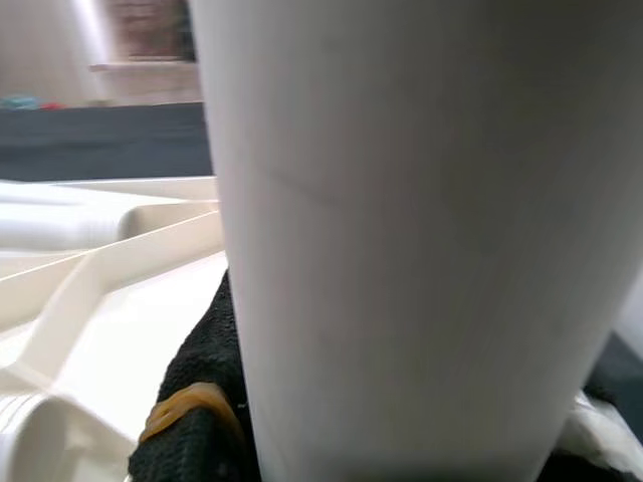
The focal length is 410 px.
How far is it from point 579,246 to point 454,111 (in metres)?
0.021

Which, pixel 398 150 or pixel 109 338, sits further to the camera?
pixel 109 338

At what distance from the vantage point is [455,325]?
47mm

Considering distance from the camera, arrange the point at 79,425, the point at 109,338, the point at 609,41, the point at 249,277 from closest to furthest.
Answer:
the point at 609,41 < the point at 249,277 < the point at 79,425 < the point at 109,338

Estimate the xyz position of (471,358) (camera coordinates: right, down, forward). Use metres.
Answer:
(0.018, 0.015, 0.049)

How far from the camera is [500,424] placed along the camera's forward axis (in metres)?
0.056

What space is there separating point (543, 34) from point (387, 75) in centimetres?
1.3

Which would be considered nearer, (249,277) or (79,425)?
(249,277)

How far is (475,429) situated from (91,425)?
0.527ft

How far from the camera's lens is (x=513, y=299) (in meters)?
0.045

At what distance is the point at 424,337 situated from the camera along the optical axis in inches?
1.88

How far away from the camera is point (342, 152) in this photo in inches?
1.60

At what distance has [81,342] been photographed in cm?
21.7

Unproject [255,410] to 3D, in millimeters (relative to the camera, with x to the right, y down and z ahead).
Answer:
(-10, 26, 61)

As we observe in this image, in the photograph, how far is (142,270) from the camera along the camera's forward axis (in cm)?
26.5

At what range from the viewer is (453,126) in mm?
37

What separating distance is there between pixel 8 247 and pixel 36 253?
0.059ft

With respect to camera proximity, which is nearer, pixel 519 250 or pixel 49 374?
pixel 519 250

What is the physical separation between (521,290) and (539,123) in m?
0.019

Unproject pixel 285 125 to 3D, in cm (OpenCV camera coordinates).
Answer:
(-0.4, -1.2, 4.2)

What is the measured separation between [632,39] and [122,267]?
0.275 m

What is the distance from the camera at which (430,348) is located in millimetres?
48

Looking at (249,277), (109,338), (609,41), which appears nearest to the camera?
(609,41)
